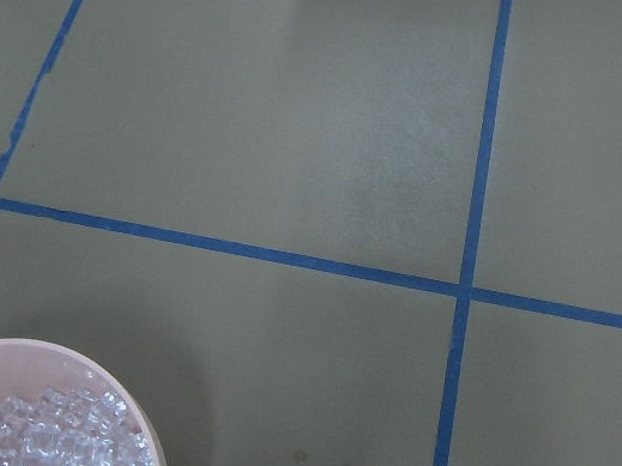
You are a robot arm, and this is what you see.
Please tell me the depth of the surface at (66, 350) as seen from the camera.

32.7 cm.

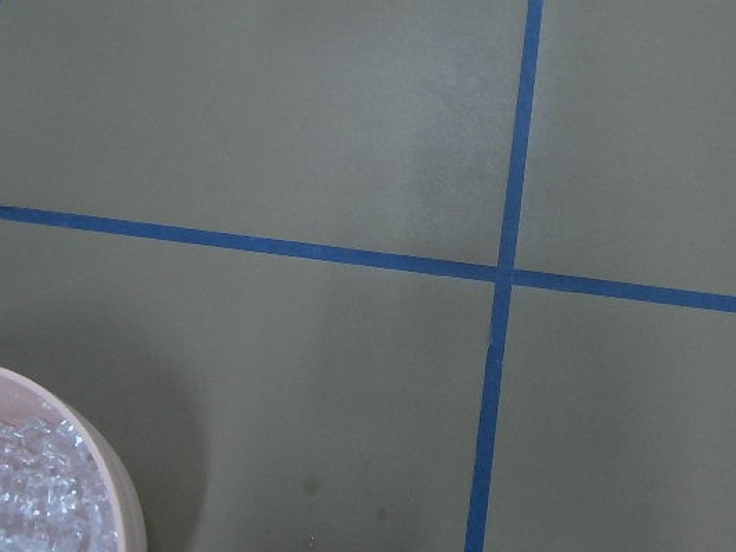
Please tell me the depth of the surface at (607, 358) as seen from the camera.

37.8 cm.

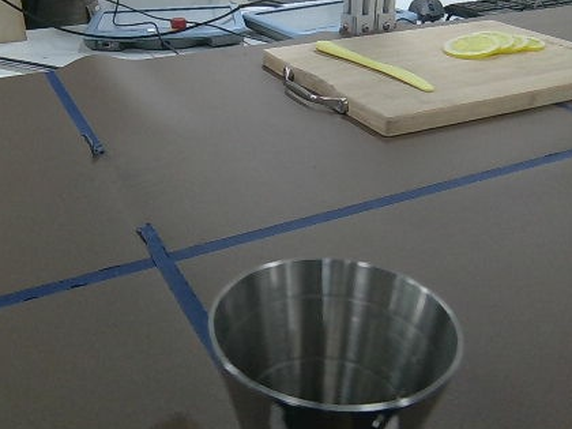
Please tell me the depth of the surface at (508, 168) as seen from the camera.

46.0 cm.

